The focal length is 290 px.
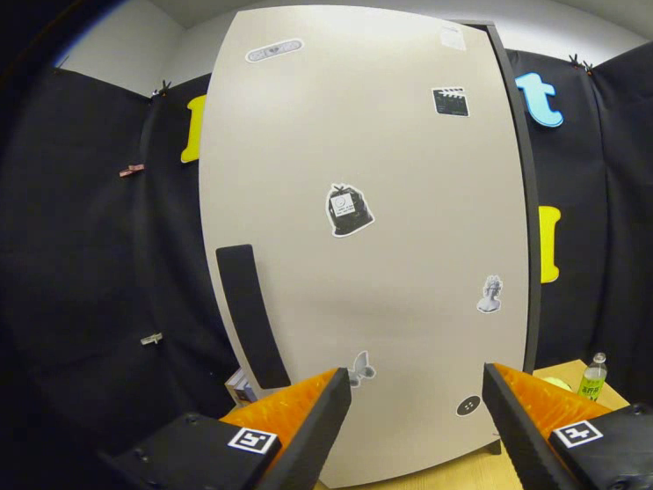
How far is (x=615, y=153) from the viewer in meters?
0.591

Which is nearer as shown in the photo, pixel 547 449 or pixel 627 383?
pixel 547 449

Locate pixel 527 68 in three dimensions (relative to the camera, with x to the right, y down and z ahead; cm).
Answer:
(67.3, -79.1, 68.4)

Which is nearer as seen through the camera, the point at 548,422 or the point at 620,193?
the point at 548,422

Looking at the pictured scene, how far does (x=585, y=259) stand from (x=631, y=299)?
0.267 m

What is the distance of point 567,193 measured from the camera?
27.96 inches

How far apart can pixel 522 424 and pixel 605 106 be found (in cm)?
129.1

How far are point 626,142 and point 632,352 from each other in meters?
0.918

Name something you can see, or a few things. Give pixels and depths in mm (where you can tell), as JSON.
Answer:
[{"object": "small bottle", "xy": [591, 376], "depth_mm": 361}, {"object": "shoe cabinet", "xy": [373, 246]}, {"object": "long dark handle", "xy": [250, 317]}]

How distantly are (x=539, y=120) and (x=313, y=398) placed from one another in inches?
42.50

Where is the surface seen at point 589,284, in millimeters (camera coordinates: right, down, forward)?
(933, 171, 714)

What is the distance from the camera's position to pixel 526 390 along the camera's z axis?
89mm

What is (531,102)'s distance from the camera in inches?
27.38

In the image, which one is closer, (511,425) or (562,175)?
(511,425)

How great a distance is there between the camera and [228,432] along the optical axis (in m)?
0.079

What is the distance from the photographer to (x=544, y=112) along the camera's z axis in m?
0.687

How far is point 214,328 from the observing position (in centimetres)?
92.6

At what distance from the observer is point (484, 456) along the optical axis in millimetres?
383
